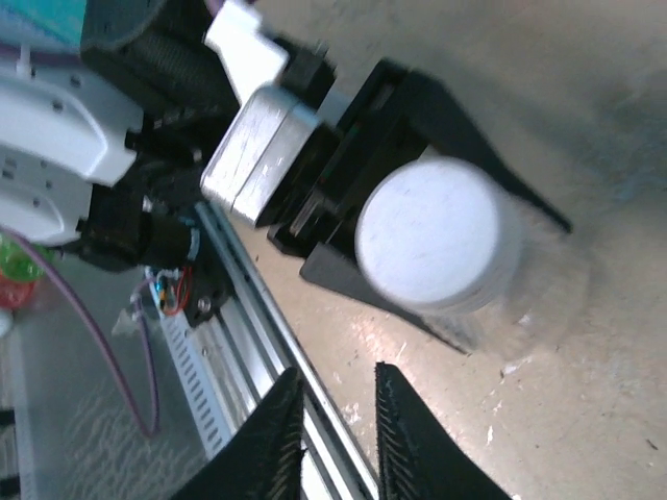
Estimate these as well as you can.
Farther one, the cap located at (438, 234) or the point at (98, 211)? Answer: the point at (98, 211)
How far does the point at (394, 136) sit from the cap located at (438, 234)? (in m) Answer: 0.086 meters
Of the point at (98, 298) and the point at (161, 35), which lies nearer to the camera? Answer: the point at (161, 35)
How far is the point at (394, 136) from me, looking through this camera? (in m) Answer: 0.174 meters
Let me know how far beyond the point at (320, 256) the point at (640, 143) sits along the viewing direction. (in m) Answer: 0.072 meters
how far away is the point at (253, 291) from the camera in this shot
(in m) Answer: 0.420 meters
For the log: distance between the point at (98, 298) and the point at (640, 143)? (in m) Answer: 0.645 meters
